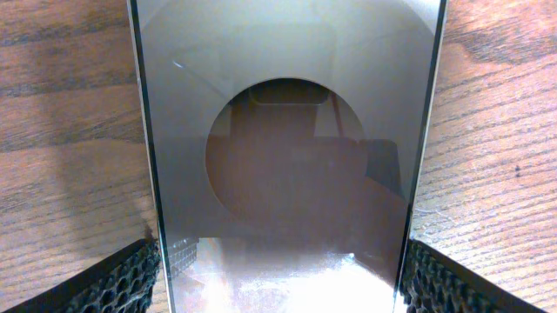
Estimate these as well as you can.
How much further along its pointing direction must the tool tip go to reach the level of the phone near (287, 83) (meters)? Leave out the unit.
0.011

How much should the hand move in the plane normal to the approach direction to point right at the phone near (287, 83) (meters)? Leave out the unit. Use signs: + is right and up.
(0.003, 0.056)

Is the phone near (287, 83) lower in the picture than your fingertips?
no

